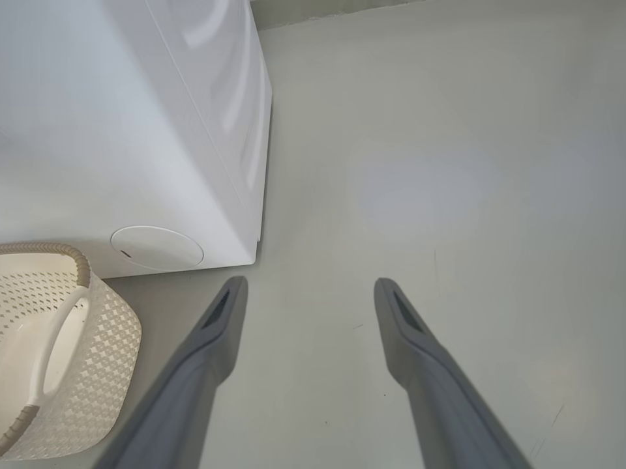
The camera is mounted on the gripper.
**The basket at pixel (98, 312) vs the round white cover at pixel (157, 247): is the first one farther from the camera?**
No.

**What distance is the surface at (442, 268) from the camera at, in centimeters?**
40.0 centimeters.

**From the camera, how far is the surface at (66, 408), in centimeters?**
28.1 centimeters.

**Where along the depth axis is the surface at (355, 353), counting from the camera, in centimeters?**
36.1 centimeters.

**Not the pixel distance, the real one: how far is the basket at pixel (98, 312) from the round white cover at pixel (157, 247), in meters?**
0.096 meters.

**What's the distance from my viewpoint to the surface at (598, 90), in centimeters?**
52.5 centimeters.

